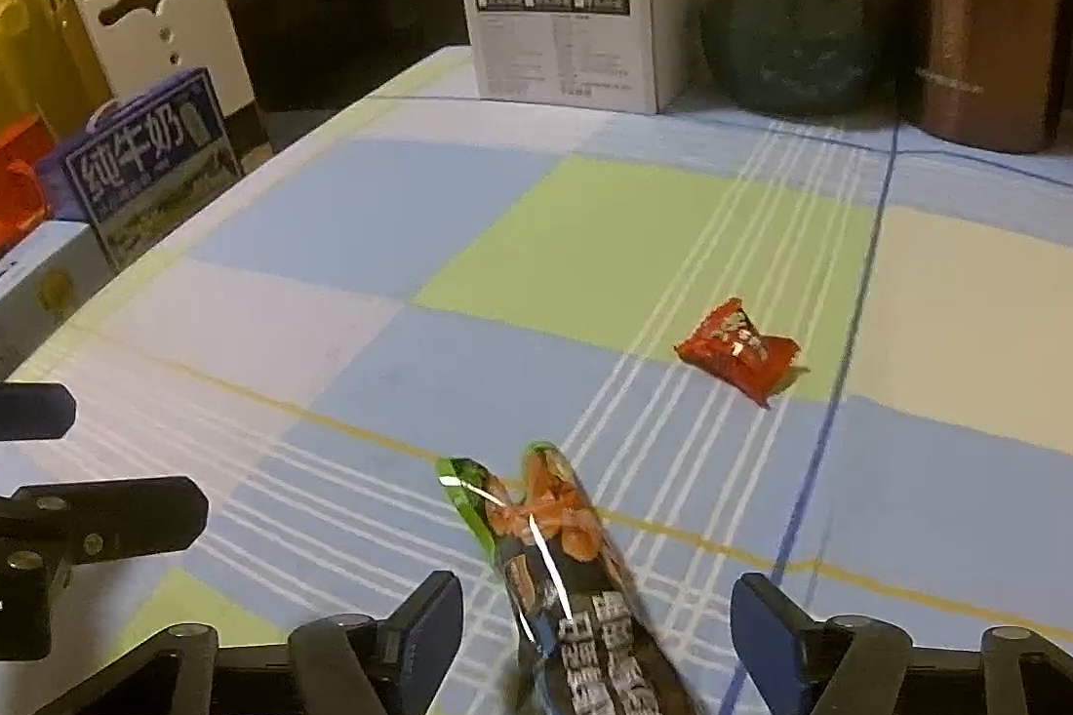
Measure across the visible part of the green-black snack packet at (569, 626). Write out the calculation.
Physical size ≈ 3.3 cm
Opposite edges: (517, 655), (632, 592)
Size in pixels = √((632 - 517)² + (655 - 592)²) = 131 px
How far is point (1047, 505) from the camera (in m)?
0.19
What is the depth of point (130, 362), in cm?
29.5
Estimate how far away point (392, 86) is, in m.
0.53
